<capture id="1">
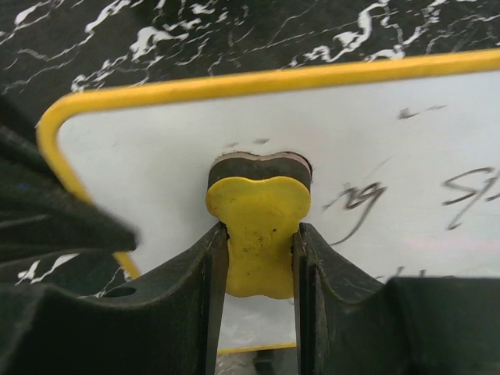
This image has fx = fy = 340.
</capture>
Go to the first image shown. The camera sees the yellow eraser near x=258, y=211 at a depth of five inches.
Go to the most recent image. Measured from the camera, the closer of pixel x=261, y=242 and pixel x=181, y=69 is pixel x=261, y=242.
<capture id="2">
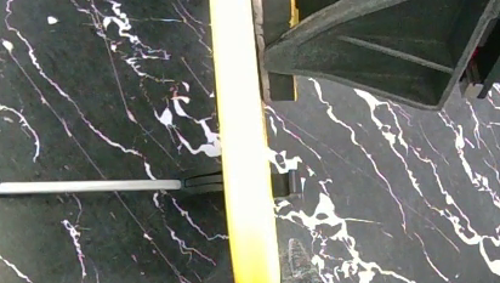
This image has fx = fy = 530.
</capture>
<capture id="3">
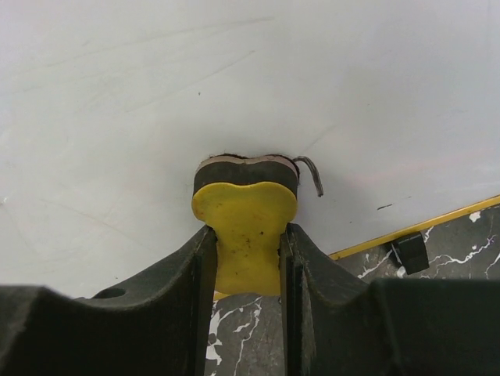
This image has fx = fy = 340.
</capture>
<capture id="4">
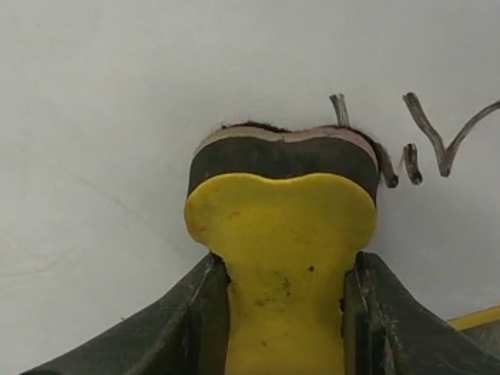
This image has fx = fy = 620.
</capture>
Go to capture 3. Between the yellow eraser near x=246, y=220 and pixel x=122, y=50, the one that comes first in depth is pixel x=122, y=50.
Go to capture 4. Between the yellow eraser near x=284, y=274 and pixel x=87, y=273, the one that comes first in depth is the yellow eraser near x=284, y=274.
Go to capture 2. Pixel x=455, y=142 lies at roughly sixteen inches from the camera.
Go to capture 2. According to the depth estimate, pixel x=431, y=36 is eight inches from the camera.
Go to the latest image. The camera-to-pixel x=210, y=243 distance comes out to five inches.
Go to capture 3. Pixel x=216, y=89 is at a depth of four inches.
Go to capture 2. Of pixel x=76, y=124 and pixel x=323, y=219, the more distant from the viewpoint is pixel x=323, y=219.
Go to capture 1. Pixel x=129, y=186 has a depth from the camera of five inches.
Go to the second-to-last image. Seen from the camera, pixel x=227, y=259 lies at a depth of five inches.
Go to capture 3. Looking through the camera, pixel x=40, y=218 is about six inches away.
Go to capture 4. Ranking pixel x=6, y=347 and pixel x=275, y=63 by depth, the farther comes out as pixel x=6, y=347.
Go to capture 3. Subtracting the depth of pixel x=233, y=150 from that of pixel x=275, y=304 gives three inches.
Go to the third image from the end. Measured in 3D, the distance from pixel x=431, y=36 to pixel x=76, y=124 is seven inches.
